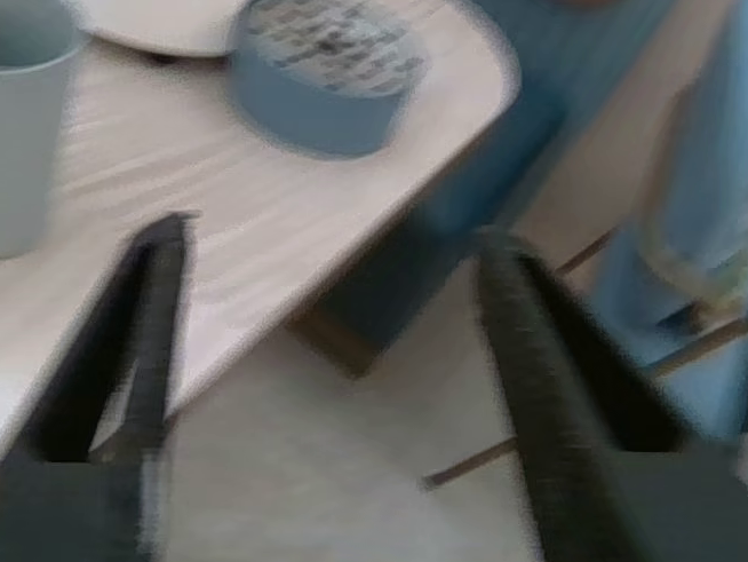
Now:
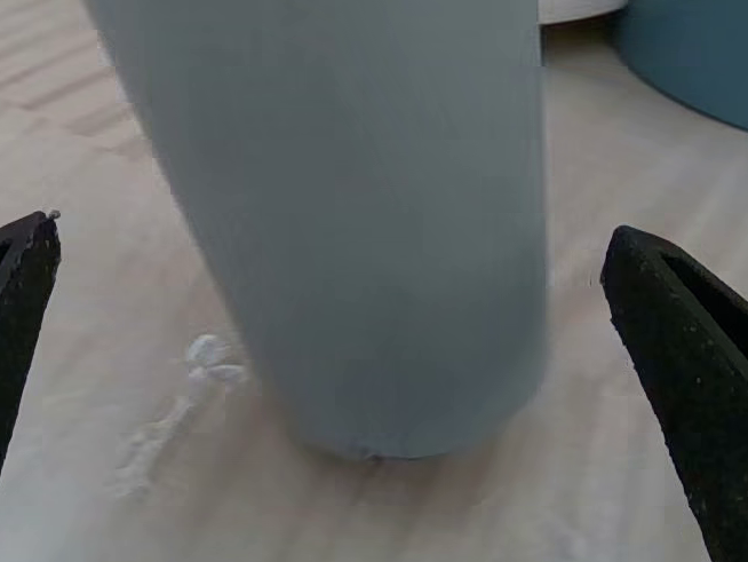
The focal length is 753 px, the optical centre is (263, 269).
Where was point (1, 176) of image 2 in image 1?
out of view
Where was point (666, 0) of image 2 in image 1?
[238, 57]
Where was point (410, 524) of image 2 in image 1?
out of view
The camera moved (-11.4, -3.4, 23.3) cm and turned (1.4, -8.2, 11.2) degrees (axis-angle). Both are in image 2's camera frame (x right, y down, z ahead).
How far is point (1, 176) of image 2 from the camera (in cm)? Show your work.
Match in image 1: out of view, so can't triangulate
Depth ~ 25.0 cm
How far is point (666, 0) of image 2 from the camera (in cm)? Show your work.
Match in image 1: (238, 57)
Lens distortion: small
With the camera's turn undone = (238, 57) rotated by (-1.4, 8.2, -11.2) degrees = (306, 75)
Parallax in x = 306 - 666 = -360 px
Pixels from centre = 306 - 263 = 43 px
Depth = (focal length * move right - pixels from centre * move ahead) / parallax = (753 * (-11.4) - 43 * 23.3) / (-360) = (-8584.2 - 1001.9) / (-360) = -9586.1 / (-360) = 26.6 cm
